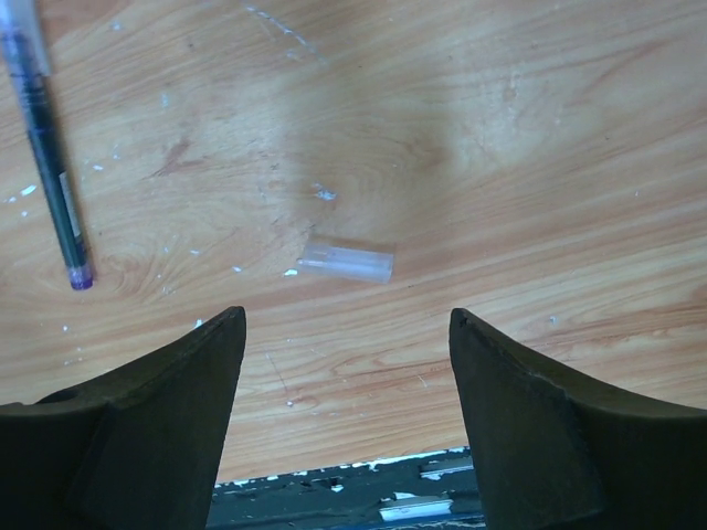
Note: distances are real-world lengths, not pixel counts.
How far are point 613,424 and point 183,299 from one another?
19.9 cm

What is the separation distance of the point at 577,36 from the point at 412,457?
22.9 cm

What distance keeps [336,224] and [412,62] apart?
72 millimetres

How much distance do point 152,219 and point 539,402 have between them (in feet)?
0.585

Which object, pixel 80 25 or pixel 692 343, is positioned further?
pixel 692 343

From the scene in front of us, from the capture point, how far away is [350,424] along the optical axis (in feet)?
0.816

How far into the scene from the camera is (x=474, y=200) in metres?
0.181

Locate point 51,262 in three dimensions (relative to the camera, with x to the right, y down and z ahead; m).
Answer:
(-0.149, 0.000, 0.212)

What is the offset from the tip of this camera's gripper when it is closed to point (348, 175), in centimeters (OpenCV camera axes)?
(0.6, -5.6, 3.1)

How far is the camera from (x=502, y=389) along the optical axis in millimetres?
99

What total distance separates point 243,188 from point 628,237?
0.550ft

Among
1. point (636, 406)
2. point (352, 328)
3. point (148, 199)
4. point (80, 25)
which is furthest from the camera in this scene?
point (352, 328)

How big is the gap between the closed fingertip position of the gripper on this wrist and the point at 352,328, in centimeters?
7.0

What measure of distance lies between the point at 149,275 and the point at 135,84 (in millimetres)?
89

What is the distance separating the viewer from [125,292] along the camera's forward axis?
0.217 m

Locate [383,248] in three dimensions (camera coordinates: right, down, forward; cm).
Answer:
(1.5, -0.6, 19.5)

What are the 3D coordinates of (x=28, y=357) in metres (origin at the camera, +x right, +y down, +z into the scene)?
(-0.185, 0.054, 0.244)

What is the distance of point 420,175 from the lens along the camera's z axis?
17.8cm

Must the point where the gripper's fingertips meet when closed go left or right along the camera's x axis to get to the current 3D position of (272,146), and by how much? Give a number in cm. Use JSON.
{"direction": "left", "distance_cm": 2.6}

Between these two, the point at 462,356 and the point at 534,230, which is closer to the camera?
the point at 462,356

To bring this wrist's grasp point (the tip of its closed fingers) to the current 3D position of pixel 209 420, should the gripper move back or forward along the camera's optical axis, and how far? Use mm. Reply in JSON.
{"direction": "back", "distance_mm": 39}

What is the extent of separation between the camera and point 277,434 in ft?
0.845

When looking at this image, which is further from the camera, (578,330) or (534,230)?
(578,330)

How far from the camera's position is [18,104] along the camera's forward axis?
17.7 centimetres

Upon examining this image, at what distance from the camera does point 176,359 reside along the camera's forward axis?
9.8 cm

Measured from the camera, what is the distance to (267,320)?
21.9 cm

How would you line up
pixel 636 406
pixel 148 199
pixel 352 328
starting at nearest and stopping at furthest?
1. pixel 636 406
2. pixel 148 199
3. pixel 352 328
